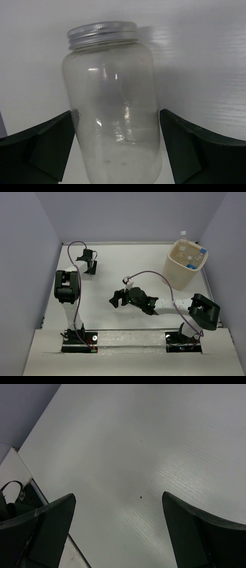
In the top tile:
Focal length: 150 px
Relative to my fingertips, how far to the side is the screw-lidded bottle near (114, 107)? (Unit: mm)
Left by 2mm.

